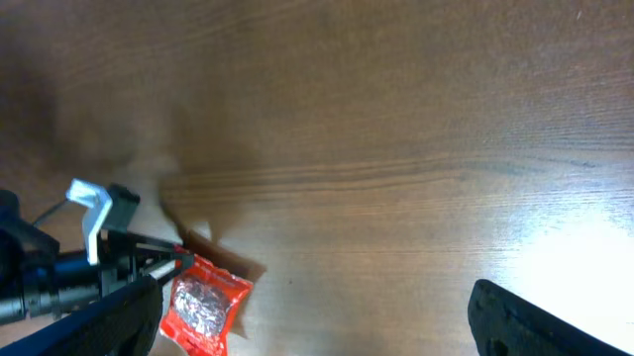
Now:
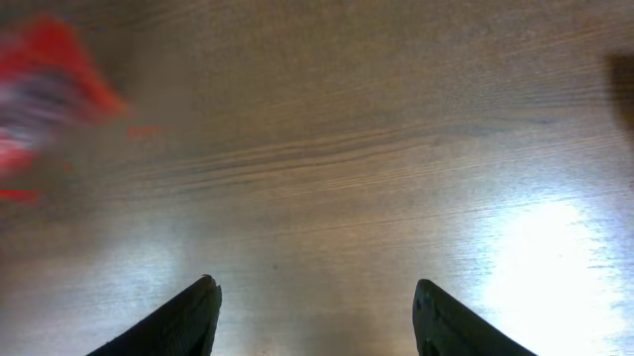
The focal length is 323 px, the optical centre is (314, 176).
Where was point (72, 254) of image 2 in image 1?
hidden
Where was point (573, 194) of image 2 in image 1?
[612, 244]
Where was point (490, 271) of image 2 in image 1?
hidden
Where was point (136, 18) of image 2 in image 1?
[166, 35]
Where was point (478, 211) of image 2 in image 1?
[503, 251]
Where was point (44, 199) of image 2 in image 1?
hidden
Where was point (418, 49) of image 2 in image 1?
[448, 80]
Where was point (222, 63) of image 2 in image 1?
[246, 84]
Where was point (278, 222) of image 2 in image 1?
[296, 240]
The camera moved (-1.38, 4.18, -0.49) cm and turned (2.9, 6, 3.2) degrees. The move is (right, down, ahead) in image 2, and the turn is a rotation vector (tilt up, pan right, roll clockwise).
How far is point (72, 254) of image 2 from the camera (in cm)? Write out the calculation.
In image 1: hidden, so can't triangulate
Depth ≈ 43.1 cm
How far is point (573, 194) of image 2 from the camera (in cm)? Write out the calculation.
In image 1: (612, 244)
Lens distortion: small
Without the rotation = (612, 244) rotated by (-2.9, -6, -3.2) degrees = (561, 240)
Disparity in y = 240 - 194 = 46 px
Pixels from centre = 240 - 176 = 64 px
Depth = (focal length * move down - pixels from centre * move ahead) / disparity = (323 * 4.18 - 64 * (-0.49)) / 46 = (1350.14 - (-31.36)) / 46 = 1381.5 / 46 = 30.0 cm
